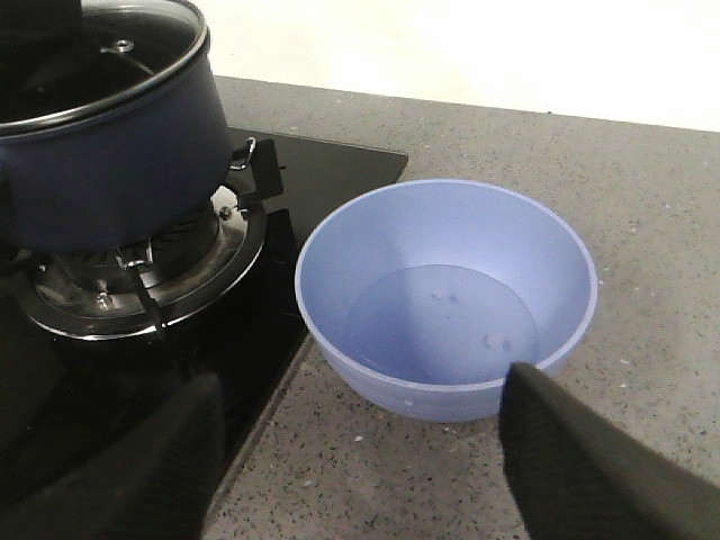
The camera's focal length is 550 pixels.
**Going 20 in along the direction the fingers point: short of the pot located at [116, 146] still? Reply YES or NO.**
NO.

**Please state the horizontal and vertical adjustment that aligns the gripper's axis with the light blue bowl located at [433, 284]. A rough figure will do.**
0.05 m to the right, 0.06 m down.

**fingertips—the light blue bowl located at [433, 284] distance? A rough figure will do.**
0.23 m.

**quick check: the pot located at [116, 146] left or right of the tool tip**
Left.

